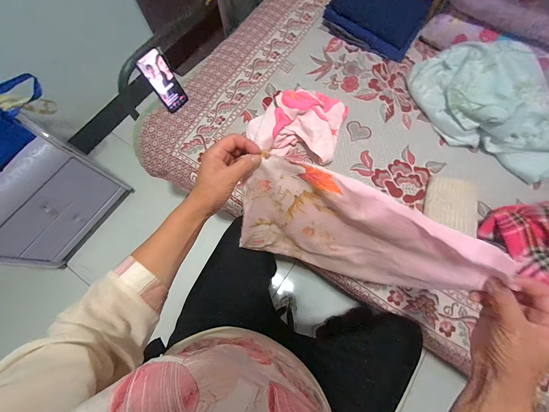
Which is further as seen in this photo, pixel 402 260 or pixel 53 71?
pixel 53 71

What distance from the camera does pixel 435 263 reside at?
1.119 ft

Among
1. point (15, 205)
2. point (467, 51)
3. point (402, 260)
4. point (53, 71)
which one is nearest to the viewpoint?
point (402, 260)

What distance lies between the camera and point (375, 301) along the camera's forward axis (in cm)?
59.8

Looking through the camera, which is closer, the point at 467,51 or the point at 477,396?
the point at 477,396

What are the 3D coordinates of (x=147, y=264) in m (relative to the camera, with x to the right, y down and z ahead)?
(-0.167, 0.076, 0.313)

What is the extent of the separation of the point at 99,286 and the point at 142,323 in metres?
0.073

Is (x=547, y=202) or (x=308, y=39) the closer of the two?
(x=547, y=202)

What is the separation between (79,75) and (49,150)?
18.01 inches

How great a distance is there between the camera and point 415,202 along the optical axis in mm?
646

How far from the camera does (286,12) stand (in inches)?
34.22

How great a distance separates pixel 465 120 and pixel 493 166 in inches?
6.12

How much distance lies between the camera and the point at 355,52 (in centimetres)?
81.8

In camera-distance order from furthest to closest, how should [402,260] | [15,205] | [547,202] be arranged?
[15,205] > [547,202] > [402,260]

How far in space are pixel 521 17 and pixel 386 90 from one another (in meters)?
0.342

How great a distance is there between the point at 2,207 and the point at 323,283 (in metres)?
1.160

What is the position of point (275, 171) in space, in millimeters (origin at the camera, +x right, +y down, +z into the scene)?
(2, -53, 361)

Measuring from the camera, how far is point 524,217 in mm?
544

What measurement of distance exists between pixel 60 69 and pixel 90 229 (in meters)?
0.659

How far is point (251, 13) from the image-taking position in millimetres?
881

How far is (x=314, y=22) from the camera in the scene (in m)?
0.861

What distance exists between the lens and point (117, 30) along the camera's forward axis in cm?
111.0

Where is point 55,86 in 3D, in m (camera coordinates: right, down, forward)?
(-0.878, -0.477, 0.954)
